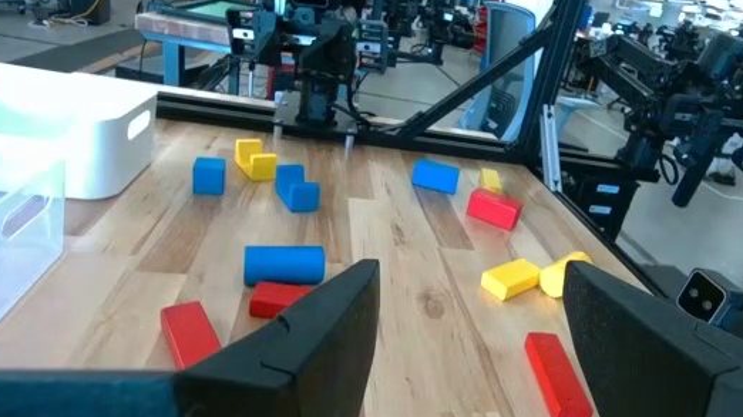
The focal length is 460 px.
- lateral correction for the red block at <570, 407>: right
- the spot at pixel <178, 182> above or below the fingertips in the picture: above
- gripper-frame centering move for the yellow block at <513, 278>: right: 5.9 centimetres / down: 16.0 centimetres
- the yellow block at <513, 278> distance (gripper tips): 33.7 centimetres
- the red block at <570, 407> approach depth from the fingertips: 14.3 centimetres
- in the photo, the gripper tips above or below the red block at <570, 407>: above
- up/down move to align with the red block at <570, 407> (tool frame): down: 17.6 centimetres
